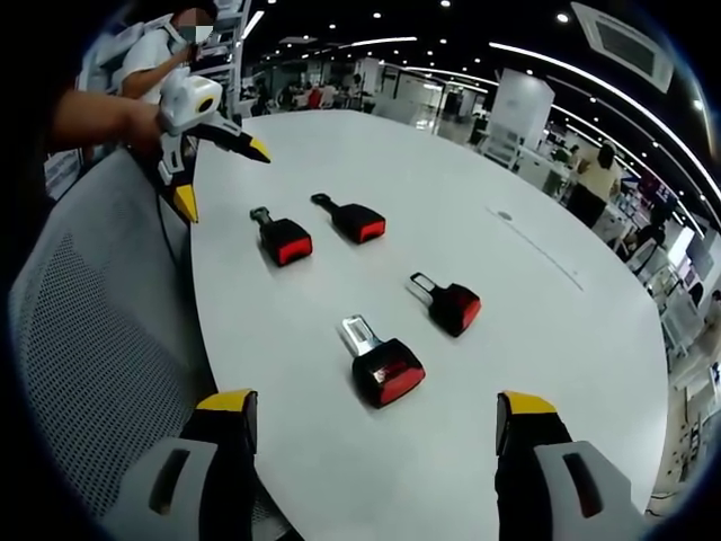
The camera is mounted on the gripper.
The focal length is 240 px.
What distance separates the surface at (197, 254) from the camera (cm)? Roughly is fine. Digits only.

28

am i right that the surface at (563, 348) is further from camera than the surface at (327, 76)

No.

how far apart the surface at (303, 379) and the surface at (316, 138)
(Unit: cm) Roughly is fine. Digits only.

83

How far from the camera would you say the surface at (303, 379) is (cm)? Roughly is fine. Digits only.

20

